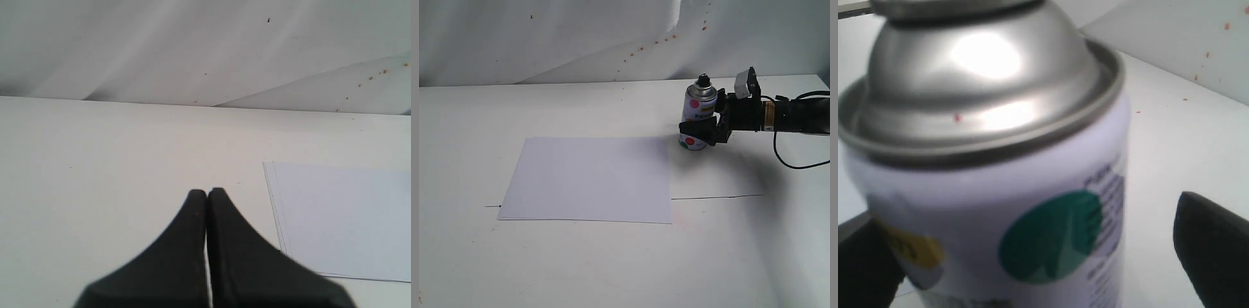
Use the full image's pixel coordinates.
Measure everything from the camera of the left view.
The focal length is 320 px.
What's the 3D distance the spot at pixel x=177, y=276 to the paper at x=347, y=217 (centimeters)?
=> about 39.8cm
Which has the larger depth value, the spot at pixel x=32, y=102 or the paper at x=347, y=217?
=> the spot at pixel x=32, y=102
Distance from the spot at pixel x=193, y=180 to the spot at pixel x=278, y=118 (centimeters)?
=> about 27.2cm
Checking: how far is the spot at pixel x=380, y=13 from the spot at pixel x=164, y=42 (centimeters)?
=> about 35.5cm
